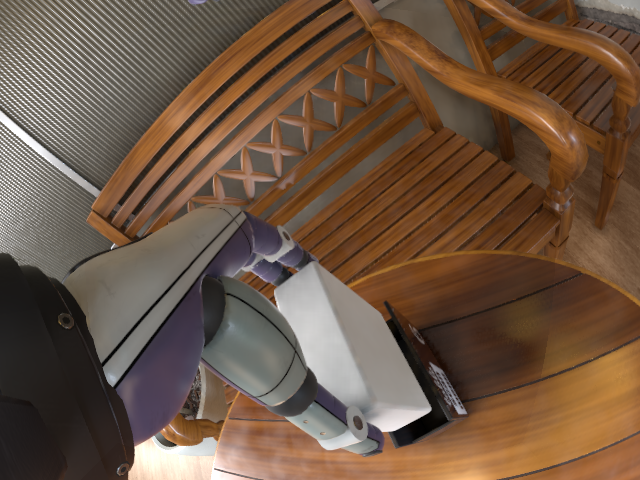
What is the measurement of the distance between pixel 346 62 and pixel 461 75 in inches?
16.69

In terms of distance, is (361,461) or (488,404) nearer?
(488,404)

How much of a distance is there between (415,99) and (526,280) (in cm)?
78.5

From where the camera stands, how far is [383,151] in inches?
43.93

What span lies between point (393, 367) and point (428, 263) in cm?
22.7

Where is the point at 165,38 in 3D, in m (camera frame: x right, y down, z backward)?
(-0.439, -0.573, -0.639)

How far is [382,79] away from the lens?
83.9 cm

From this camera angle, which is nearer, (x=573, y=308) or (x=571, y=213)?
(x=573, y=308)

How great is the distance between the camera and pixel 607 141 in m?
0.53

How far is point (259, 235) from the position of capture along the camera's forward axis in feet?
0.47

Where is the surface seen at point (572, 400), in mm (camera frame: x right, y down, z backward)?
(247, 157, -189)

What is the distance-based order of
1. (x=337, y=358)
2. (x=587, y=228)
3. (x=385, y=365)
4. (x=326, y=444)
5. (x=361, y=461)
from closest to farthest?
(x=326, y=444), (x=337, y=358), (x=385, y=365), (x=361, y=461), (x=587, y=228)

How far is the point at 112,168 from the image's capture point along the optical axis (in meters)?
0.81

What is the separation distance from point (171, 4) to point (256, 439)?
102.6cm

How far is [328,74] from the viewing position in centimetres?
78.8

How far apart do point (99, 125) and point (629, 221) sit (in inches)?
74.63

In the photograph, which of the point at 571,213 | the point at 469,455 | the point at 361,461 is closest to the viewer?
the point at 469,455

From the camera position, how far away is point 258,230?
14.2 cm

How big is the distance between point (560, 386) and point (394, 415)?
211mm

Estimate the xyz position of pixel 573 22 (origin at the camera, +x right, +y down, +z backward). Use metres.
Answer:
(1.157, -0.993, -0.750)

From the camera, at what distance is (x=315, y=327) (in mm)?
158

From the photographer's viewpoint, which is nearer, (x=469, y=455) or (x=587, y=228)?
(x=469, y=455)

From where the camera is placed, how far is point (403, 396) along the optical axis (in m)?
0.15
